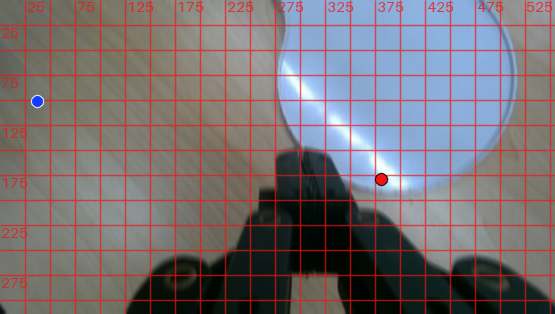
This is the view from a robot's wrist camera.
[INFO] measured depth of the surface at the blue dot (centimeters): 24.3
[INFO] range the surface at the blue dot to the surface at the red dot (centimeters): 29.1
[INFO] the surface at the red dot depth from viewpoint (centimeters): 20.3
